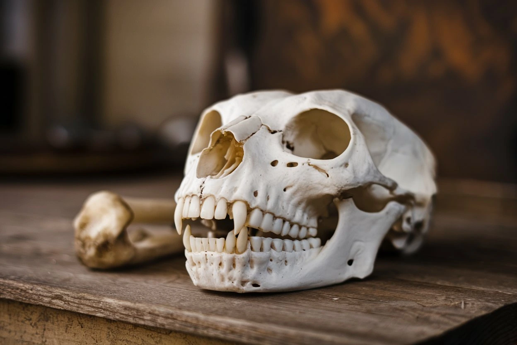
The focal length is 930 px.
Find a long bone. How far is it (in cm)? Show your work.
Location: (114, 233)
Opposite edges: (75, 233), (171, 228)
Apparent size = sqrt((171 - 75)**2 + (233 - 228)**2) = 96 px
True size ~ 6.2 cm
Distance from the camera = focal length * true size / apparent size = 930 * 6.2 / 96 = 60.1 cm
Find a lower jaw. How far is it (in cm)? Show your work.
Location: (248, 269)
Opposite edges: (187, 270), (313, 259)
Apparent size = sqrt((313 - 187)**2 + (270 - 259)**2) = 126 px
True size ~ 7.2 cm
Distance from the camera = focal length * true size / apparent size = 930 * 7.2 / 126 = 53.1 cm
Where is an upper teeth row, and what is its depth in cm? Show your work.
Location: (237, 215)
Opposite edges: (177, 205), (317, 231)
Apparent size = sqrt((317 - 177)**2 + (231 - 205)**2) = 142 px
True size ~ 8.1 cm
Distance from the camera = focal length * true size / apparent size = 930 * 8.1 / 142 = 53.0 cm
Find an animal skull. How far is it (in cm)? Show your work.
Location: (300, 191)
Opposite edges: (174, 216), (433, 164)
Apparent size = sqrt((433 - 174)**2 + (216 - 164)**2) = 264 px
True size ~ 15.9 cm
Distance from the camera = focal length * true size / apparent size = 930 * 15.9 / 264 = 56.0 cm
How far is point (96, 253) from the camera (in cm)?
59.4
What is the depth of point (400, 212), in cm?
59.1
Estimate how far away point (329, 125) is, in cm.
60.0
